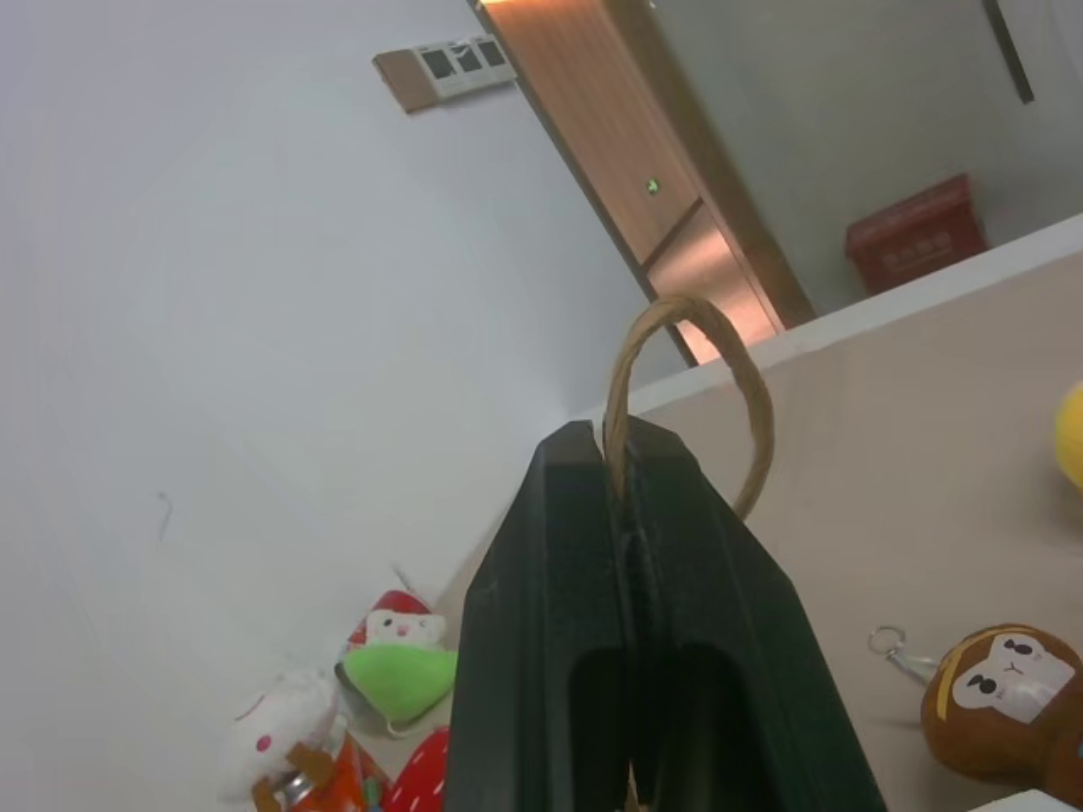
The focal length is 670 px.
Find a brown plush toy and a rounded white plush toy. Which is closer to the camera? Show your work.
Brown plush toy: at (1002, 706), depth ≈ 22.9 cm
Rounded white plush toy: at (280, 731), depth ≈ 39.3 cm
Depths: 22.9 < 39.3
Answer: brown plush toy
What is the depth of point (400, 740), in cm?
51.6
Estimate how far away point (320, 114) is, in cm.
82.1
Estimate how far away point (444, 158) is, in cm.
93.4
